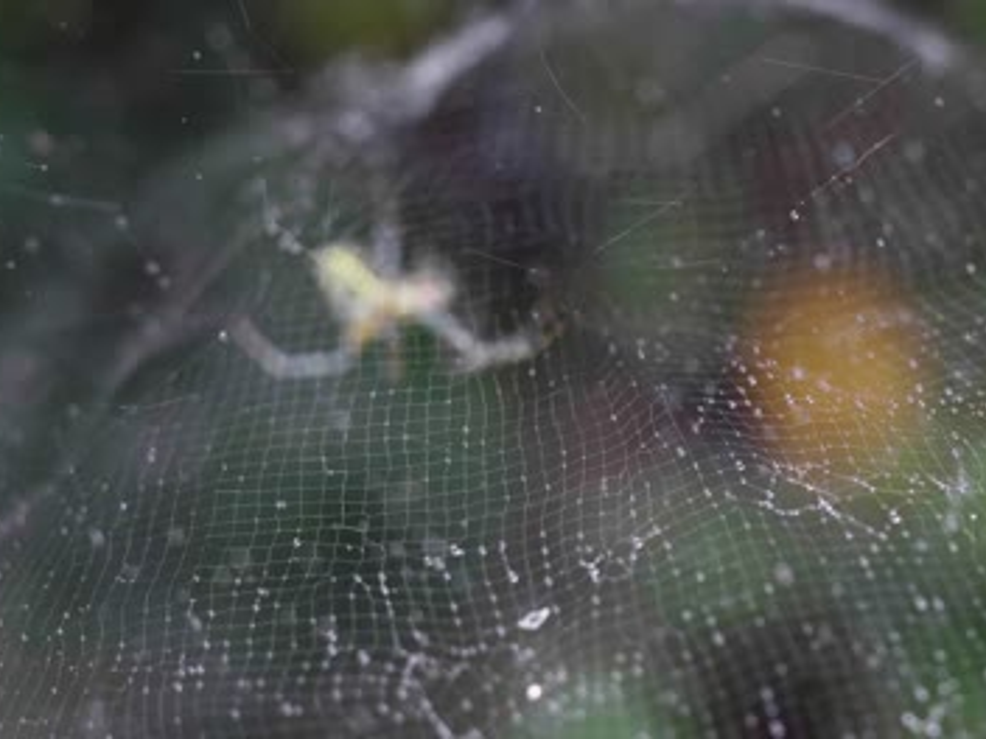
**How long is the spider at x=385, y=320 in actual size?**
27 mm

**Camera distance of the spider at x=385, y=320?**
171 mm

